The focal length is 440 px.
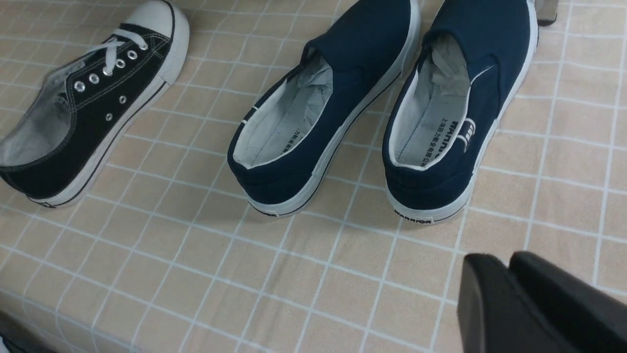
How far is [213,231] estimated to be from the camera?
1.382 ft

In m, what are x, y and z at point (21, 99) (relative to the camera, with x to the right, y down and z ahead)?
(-0.410, -0.116, 0.605)

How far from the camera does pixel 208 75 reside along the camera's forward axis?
526mm

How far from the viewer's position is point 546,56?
0.41m

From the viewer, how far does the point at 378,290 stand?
35.3 centimetres

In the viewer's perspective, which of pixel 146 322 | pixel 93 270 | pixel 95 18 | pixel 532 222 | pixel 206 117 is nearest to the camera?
pixel 532 222

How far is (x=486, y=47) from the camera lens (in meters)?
0.37

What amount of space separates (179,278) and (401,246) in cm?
20.3

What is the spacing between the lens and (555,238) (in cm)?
33.6

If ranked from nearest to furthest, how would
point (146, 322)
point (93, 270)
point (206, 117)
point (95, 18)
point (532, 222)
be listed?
point (532, 222) → point (146, 322) → point (93, 270) → point (206, 117) → point (95, 18)

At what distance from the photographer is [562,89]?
0.39m

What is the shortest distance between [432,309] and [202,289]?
199mm

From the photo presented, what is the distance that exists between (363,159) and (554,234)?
0.17m

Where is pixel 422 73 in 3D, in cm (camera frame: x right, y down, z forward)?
(8.6, -9.7, 38.8)

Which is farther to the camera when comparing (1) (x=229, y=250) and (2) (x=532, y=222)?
(1) (x=229, y=250)

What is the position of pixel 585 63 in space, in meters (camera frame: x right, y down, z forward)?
(0.235, -0.109, 0.400)

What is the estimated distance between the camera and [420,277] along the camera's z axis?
1.145 ft

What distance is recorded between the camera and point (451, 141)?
0.32 meters

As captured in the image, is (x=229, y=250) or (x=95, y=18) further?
(x=95, y=18)

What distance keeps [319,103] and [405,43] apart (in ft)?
0.34

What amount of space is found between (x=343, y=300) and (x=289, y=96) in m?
0.19

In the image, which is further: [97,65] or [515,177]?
[97,65]

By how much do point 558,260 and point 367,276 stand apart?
0.14m
